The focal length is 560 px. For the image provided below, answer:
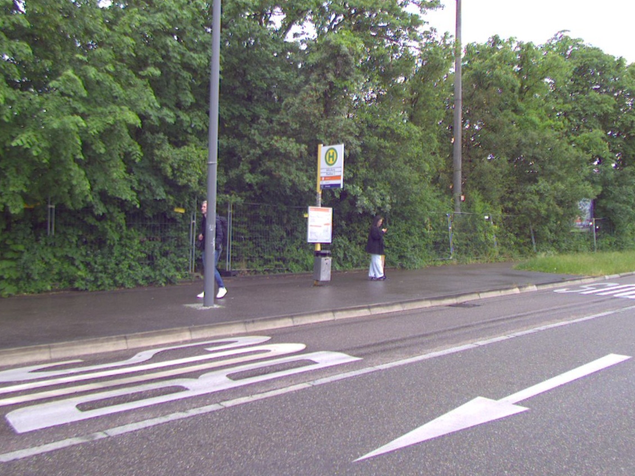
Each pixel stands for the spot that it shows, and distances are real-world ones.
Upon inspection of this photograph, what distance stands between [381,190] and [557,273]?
6.16 m

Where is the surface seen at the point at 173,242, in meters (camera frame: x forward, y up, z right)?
(13.95, -0.10, -3.64)

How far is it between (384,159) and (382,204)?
179 centimetres

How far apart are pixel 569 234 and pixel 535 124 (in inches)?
228

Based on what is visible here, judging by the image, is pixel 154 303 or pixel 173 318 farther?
pixel 154 303

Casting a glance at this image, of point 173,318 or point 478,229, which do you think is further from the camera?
point 478,229

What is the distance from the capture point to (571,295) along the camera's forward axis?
13778 millimetres

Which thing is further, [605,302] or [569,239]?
[569,239]

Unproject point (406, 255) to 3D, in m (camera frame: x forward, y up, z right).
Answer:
(20.07, -0.58, 3.14)

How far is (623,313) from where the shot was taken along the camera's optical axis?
11.0 meters

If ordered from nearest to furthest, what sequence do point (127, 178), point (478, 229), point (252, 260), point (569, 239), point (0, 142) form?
1. point (0, 142)
2. point (127, 178)
3. point (252, 260)
4. point (478, 229)
5. point (569, 239)

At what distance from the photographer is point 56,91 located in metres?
10.6

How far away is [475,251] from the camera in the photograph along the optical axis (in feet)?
77.0

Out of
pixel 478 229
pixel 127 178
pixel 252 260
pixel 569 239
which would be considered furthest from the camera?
pixel 569 239

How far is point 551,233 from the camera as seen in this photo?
2688 centimetres

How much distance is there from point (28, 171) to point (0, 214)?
3.65 feet

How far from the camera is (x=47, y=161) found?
9710 mm

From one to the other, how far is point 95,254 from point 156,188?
78.6 inches

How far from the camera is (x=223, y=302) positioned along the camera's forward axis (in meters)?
10.5

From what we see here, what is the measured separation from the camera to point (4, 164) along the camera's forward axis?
9.58 metres

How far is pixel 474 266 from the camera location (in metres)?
20.3

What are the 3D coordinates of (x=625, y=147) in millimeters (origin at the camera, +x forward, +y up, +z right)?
(35607, 5412, 19050)

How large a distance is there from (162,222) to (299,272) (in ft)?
14.0
